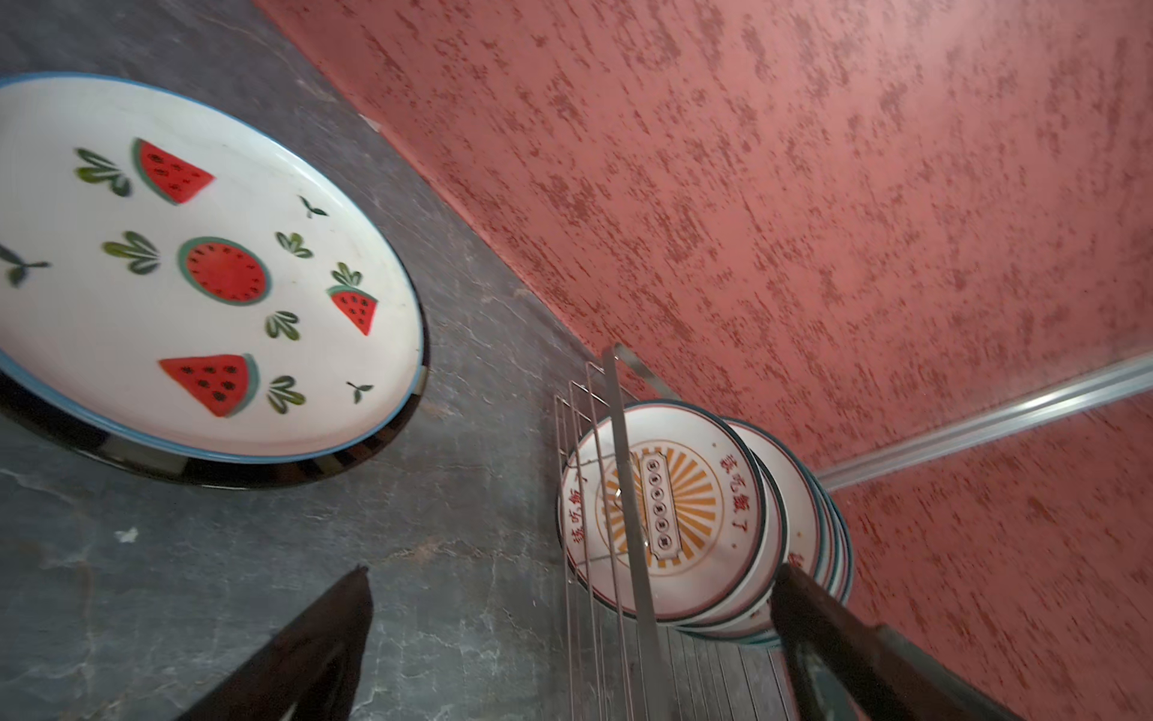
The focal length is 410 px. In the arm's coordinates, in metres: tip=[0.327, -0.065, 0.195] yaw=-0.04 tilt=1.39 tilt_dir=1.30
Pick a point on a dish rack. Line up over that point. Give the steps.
Dish rack: pixel (629, 499)
Going straight down, the gripper lands at: (232, 700)
Gap right in the image ≈ 0.166 m
Gap up in the image ≈ 0.116 m
Image right, in the arm's axes = (cos(yaw), sin(yaw)) = (cos(-0.04), sin(-0.04)) = (0.999, -0.040)
Image up, in the arm's axes = (-sin(yaw), cos(yaw)) = (0.040, 0.999)
Move = gap right * image right + gap up * image up = 0.166 * (0.999, -0.040) + 0.116 * (0.040, 0.999) = (0.170, 0.109) m
Target = tip + move = (0.327, -0.065) + (0.170, 0.109) = (0.497, 0.044) m
Distance to move = sqrt(0.170^2 + 0.109^2) = 0.202 m
Already lined up (within 0.02 m)? 0.202 >= 0.02, so no
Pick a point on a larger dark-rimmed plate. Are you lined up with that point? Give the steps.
Larger dark-rimmed plate: pixel (281, 470)
Going straight down, the gripper lands at: (232, 700)
Gap right in the image ≈ -0.032 m (as if seen from straight overhead; perspective puts the point's pixel right of the landing spot)
Gap up in the image ≈ 0.077 m
Image right, in the arm's axes = (cos(yaw), sin(yaw)) = (cos(-0.04), sin(-0.04)) = (0.999, -0.040)
Image up, in the arm's axes = (-sin(yaw), cos(yaw)) = (0.040, 0.999)
Move = gap right * image right + gap up * image up = -0.032 * (0.999, -0.040) + 0.077 * (0.040, 0.999) = (-0.029, 0.078) m
Target = tip + move = (0.327, -0.065) + (-0.029, 0.078) = (0.298, 0.013) m
Distance to move = sqrt((-0.029)^2 + 0.078^2) = 0.083 m
Lined up (within 0.02 m)? 0.083 >= 0.02, so no
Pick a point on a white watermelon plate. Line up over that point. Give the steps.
White watermelon plate: pixel (206, 268)
Going straight down, the gripper lands at: (232, 700)
Gap right in the image ≈ -0.109 m
Gap up in the image ≈ 0.152 m
Image right, in the arm's axes = (cos(yaw), sin(yaw)) = (cos(-0.04), sin(-0.04)) = (0.999, -0.040)
Image up, in the arm's axes = (-sin(yaw), cos(yaw)) = (0.040, 0.999)
Move = gap right * image right + gap up * image up = -0.109 * (0.999, -0.040) + 0.152 * (0.040, 0.999) = (-0.103, 0.156) m
Target = tip + move = (0.327, -0.065) + (-0.103, 0.156) = (0.224, 0.091) m
Distance to move = sqrt((-0.103)^2 + 0.156^2) = 0.187 m
Already lined up (within 0.02 m)? 0.187 >= 0.02, so no
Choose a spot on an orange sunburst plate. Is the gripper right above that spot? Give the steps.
Orange sunburst plate: pixel (667, 511)
Going straight down, the gripper lands at: (232, 700)
Gap right in the image ≈ 0.234 m
Gap up in the image ≈ 0.134 m
Image right, in the arm's axes = (cos(yaw), sin(yaw)) = (cos(-0.04), sin(-0.04)) = (0.999, -0.040)
Image up, in the arm's axes = (-sin(yaw), cos(yaw)) = (0.040, 0.999)
Move = gap right * image right + gap up * image up = 0.234 * (0.999, -0.040) + 0.134 * (0.040, 0.999) = (0.239, 0.125) m
Target = tip + move = (0.327, -0.065) + (0.239, 0.125) = (0.566, 0.060) m
Distance to move = sqrt(0.239^2 + 0.125^2) = 0.270 m
Lined up (within 0.02 m)? 0.270 >= 0.02, so no
